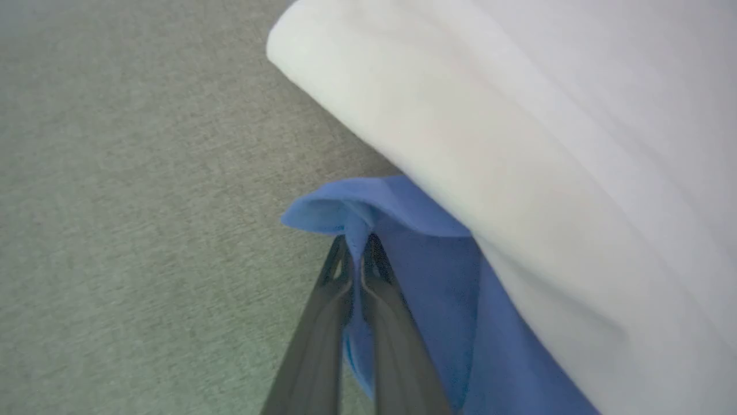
what's the real distance point x=60, y=365 to point x=67, y=149
(A) 8.8 cm (B) 5.2 cm
(A)
What distance is point x=66, y=235 from the camera at?
(A) 17.4 cm (B) 10.8 cm (C) 28.0 cm (D) 6.7 cm
(B)
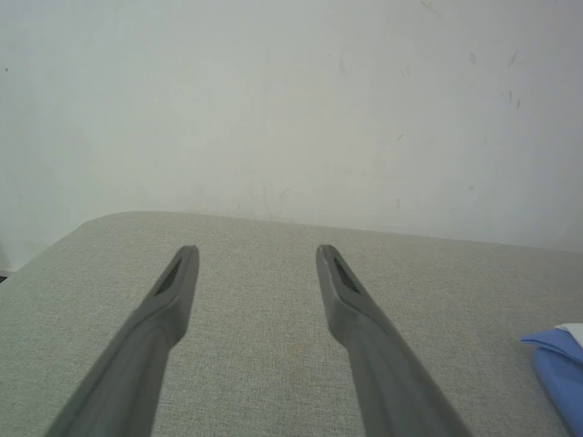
what's the real distance point x=314, y=363 to point x=504, y=149
(A) 28.0 cm (B) 52.8 cm (C) 187.9 cm (D) 99.6 cm
(B)
What distance is point x=504, y=149 from the camera at?
(A) 26.4 cm (B) 54.5 cm (C) 12.8 cm (D) 112.2 cm
(B)
